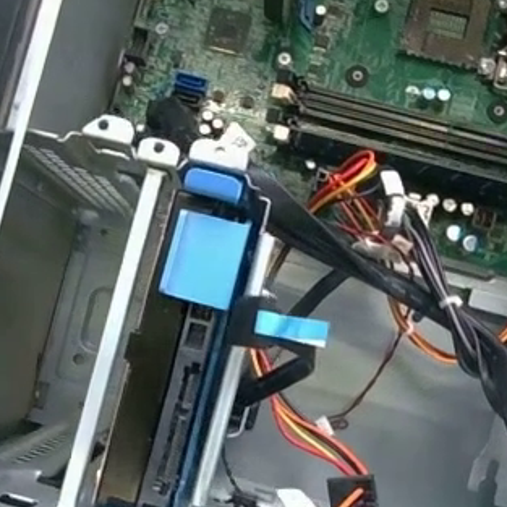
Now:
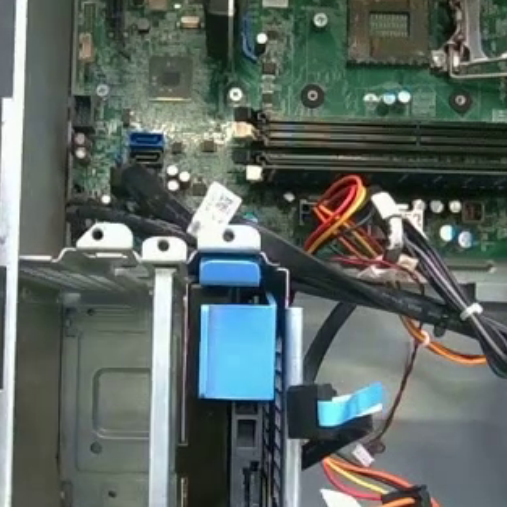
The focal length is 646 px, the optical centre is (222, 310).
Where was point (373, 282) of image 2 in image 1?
[365, 255]
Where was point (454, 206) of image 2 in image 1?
[466, 208]
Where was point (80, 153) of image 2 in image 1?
[126, 80]
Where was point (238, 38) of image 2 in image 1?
[297, 4]
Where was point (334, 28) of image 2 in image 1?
[393, 16]
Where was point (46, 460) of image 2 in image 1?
[27, 352]
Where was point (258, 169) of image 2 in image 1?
[286, 129]
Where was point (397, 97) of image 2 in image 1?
[437, 94]
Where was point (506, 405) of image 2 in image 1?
[471, 412]
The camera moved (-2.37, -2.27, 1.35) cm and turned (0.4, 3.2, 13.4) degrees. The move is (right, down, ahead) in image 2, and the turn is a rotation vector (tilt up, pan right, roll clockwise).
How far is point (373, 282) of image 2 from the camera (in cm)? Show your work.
Match in image 1: (365, 255)
Lens distortion: small
Corrected for the turn = (365, 255) rotated by (-0.4, -3.2, -13.4) degrees = (312, 233)
Disparity in x = 312 - 373 = -61 px
Pixels from centre = 312 - 222 = 90 px
Depth = (focal length * move right - pixels from centre * move ahead) / disparity = (646 * (-2.37) - 90 * 1.35) / (-61) = (-1531.02 - 121.5) / (-61) = -1652.52 / (-61) = 27.1 cm
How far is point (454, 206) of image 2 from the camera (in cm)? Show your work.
Match in image 1: (466, 208)
Lens distortion: small
Corrected for the turn = (466, 208) rotated by (-0.4, -3.2, -13.4) degrees = (397, 166)
Disparity in x = 397 - 454 = -57 px
Pixels from centre = 397 - 222 = 175 px
Depth = (focal length * move right - pixels from centre * move ahead) / disparity = (646 * (-2.37) - 175 * 1.35) / (-57) = (-1531.02 - 236.25) / (-57) = -1767.27 / (-57) = 31.0 cm
